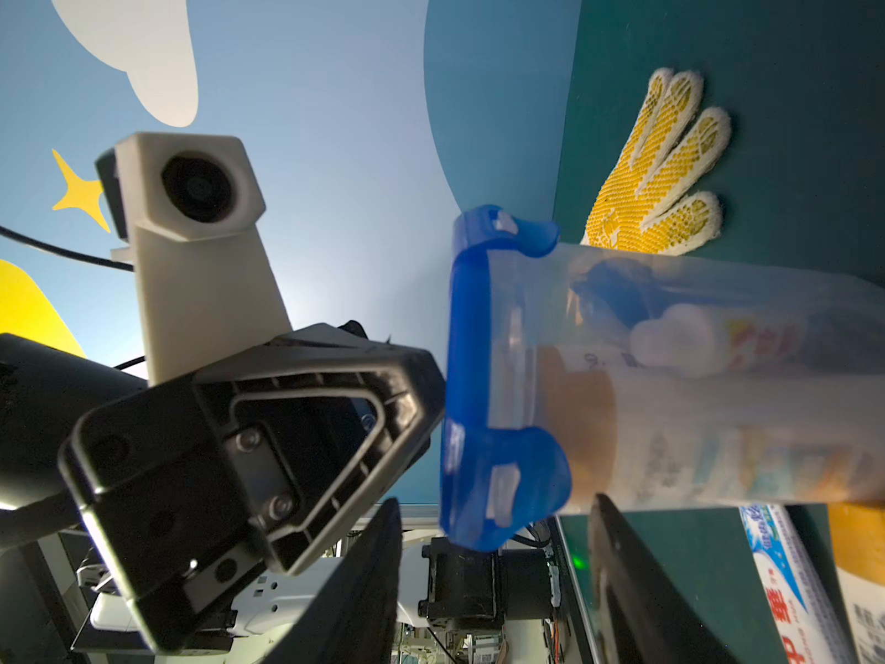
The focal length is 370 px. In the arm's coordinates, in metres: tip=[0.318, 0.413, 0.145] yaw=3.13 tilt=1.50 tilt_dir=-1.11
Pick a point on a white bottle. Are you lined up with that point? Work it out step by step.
White bottle: pixel (732, 437)
Going straight down, the gripper lands at: (488, 523)
Gap right in the image ≈ 0.024 m
Gap up in the image ≈ 0.016 m
Image right, in the arm's axes = (cos(yaw), sin(yaw)) = (cos(3.13), sin(3.13)) = (-1.000, 0.012)
Image up, in the arm's axes = (-sin(yaw), cos(yaw)) = (-0.012, -1.000)
Move = gap right × image right + gap up × image up = 0.024 × (-1.000, 0.012) + 0.016 × (-0.012, -1.000) = (-0.024, -0.016) m
New position = tip + move = (0.318, 0.413) + (-0.024, -0.016) = (0.294, 0.397) m
Length of the move = √((-0.024)² + (-0.016)²) = 0.029 m
Lined up (within 0.02 m)? 0.029 ≥ 0.02, so no
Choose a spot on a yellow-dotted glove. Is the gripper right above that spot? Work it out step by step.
Yellow-dotted glove: pixel (662, 172)
Going straight down, the gripper lands at: (488, 523)
Gap right in the image ≈ -0.028 m (as if seen from straight overhead; perspective puts the point's pixel right of the landing spot)
Gap up in the image ≈ 0.208 m
Image right, in the arm's axes = (cos(yaw), sin(yaw)) = (cos(3.13), sin(3.13)) = (-1.000, 0.012)
Image up, in the arm's axes = (-sin(yaw), cos(yaw)) = (-0.012, -1.000)
Move = gap right × image right + gap up × image up = -0.028 × (-1.000, 0.012) + 0.208 × (-0.012, -1.000) = (0.026, -0.208) m
New position = tip + move = (0.318, 0.413) + (0.026, -0.208) = (0.344, 0.205) m
Length of the move = √(0.026² + (-0.208)²) = 0.210 m
Lined up (within 0.02 m)? 0.210 ≥ 0.02, so no
